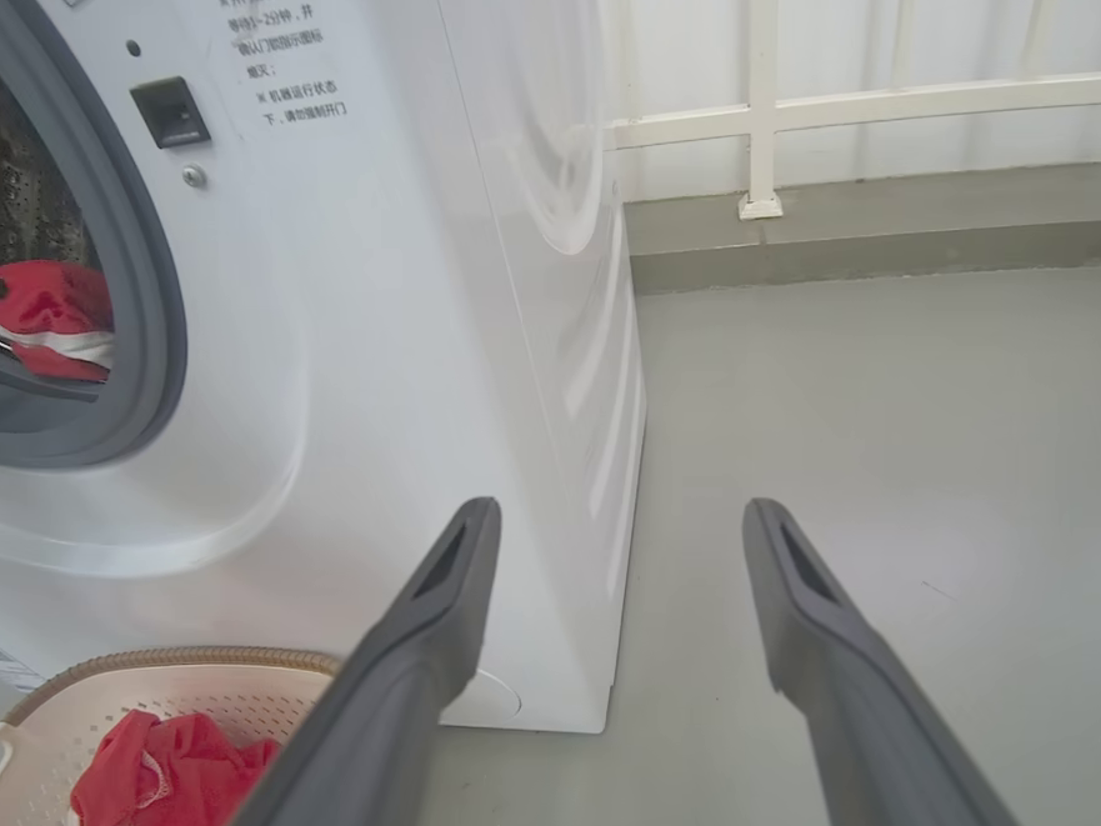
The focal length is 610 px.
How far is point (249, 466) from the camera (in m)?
0.345
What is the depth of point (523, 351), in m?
0.309
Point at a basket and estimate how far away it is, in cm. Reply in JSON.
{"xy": [255, 687], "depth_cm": 46.9}
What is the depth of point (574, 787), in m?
0.489
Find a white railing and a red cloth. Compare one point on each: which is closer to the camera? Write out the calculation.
White railing: at (687, 128), depth: about 106.5 cm
Red cloth: at (49, 315), depth: about 40.0 cm
Comparison: 40.0 < 106.5
Closer: red cloth
